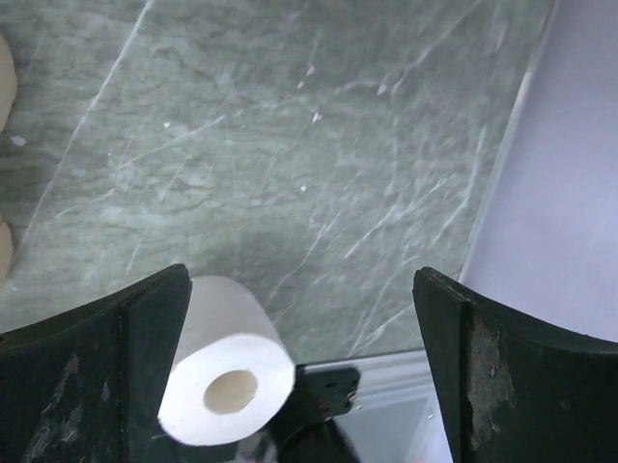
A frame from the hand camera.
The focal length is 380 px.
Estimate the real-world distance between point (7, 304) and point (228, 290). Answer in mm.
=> approx. 168 mm
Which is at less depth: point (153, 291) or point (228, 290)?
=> point (153, 291)
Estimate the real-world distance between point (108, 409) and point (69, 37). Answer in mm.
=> approx. 264 mm
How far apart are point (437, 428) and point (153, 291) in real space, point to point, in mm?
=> approx. 640 mm
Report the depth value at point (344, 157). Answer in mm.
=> approx. 376 mm
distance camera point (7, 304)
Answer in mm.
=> approx. 292 mm
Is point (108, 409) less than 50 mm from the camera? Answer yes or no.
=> no
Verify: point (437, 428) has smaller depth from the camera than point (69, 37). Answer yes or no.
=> no
